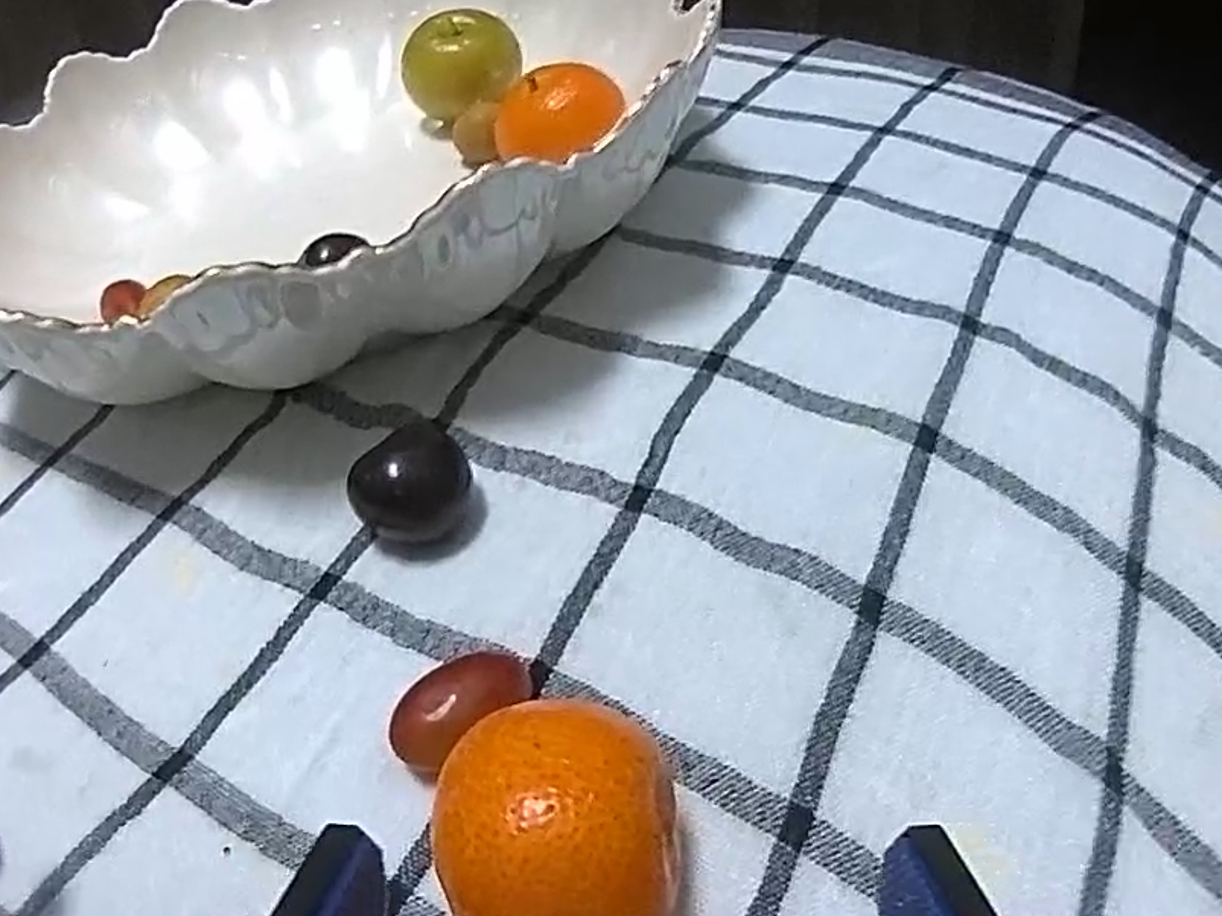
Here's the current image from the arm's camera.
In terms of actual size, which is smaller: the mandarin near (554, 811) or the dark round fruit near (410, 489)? The dark round fruit.
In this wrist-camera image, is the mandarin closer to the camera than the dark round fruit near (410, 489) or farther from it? Closer.
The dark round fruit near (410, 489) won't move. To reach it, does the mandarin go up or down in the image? Up.
